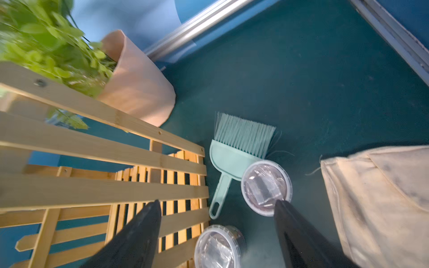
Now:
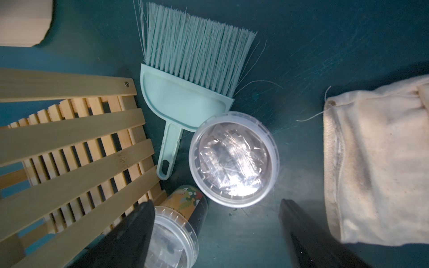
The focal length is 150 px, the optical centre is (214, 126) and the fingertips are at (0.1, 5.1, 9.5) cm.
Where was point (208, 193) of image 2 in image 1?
[251, 207]
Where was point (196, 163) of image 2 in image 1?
[245, 189]
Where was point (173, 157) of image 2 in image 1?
[223, 199]
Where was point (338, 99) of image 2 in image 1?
[326, 161]
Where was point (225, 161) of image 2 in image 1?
[261, 186]
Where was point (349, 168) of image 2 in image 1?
[346, 207]
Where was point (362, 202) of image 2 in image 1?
[365, 236]
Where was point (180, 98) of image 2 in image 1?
[232, 159]
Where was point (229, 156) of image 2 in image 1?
[263, 183]
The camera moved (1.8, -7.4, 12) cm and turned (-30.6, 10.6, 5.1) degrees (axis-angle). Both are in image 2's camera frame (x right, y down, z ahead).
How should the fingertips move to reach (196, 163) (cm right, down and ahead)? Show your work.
In image 1: (245, 189)
Lens distortion: small, but non-square pixels can throw off triangulation
Depth ≈ 12.3 cm
Right of the camera = (x − centre x) × depth / focal length = (196 − 214) × 12.3 / 150 = -1.5 cm
Down from the camera = (y − centre y) × depth / focal length = (163 − 126) × 12.3 / 150 = 3.0 cm
Offset = (right, down, depth) − fingertips = (-1.5, 3.0, 12.3) − (0.1, 5.1, 9.5) = (-1.6, -2.1, 2.8) cm
Between the fingers? no
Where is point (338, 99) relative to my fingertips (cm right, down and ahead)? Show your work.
In image 1: (326, 161)
Lens distortion: small
Without the rotation = (326, 161) rotated by (30.6, -10.6, -5.1) degrees = (289, 71)
Shift in x = 289 − 338 = -49 px
Pixels from centre = 289 − 214 = 75 px
Depth = (focal length × move right − pixels from centre × move ahead) / shift = (150 × 1.8 − 75 × 12) / (-49) = (270 − 900) / (-49) = -630 / (-49) = 12.9 cm
Right of the camera ≈ 10.6 cm
Down from the camera ≈ -2.1 cm
Offset = (right, down, depth) − fingertips = (10.6, -2.1, 12.9) − (0.1, 5.1, 9.5) = (10.5, -7.2, 3.4) cm
Between the fingers? no
